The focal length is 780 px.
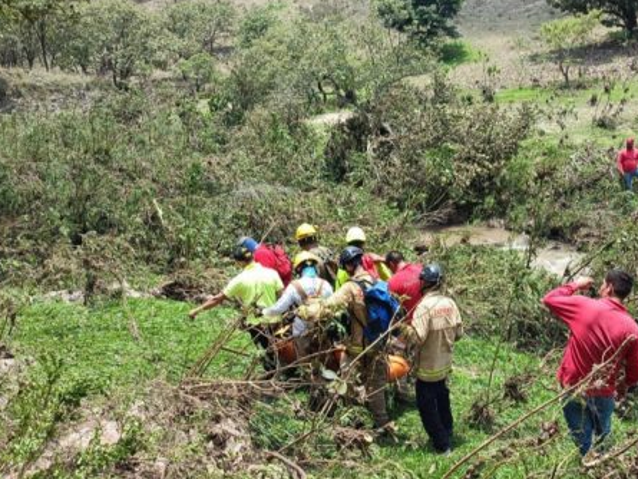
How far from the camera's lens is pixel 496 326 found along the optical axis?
31.4 ft

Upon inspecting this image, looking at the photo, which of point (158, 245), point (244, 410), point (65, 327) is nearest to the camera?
point (244, 410)

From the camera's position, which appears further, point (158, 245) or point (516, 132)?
point (516, 132)

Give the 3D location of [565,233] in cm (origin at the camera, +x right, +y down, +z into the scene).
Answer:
(446, -12, 1387)

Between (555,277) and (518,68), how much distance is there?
2646cm

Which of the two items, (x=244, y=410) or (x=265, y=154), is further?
(x=265, y=154)

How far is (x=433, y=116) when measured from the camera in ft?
52.5

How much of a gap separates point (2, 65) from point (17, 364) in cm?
3465

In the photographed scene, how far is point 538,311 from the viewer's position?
9.37 m

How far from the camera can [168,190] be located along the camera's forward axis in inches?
560

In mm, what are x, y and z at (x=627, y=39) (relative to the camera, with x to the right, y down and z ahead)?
(14628, -9497, 36413)

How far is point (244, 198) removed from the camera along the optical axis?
13362mm

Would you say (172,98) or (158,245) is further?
(172,98)

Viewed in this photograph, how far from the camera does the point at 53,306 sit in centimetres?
952

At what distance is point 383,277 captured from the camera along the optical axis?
7862 mm

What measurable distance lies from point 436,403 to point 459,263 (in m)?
5.00

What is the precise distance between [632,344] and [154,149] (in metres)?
11.8

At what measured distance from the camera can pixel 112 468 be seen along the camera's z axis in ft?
15.3

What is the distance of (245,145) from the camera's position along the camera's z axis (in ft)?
54.0

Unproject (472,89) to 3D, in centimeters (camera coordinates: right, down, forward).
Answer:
(573, -560, 2891)

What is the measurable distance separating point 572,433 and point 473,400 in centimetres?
175

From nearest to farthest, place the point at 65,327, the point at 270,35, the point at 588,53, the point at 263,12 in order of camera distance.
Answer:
the point at 65,327 → the point at 270,35 → the point at 588,53 → the point at 263,12

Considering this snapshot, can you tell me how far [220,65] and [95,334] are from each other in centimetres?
3008
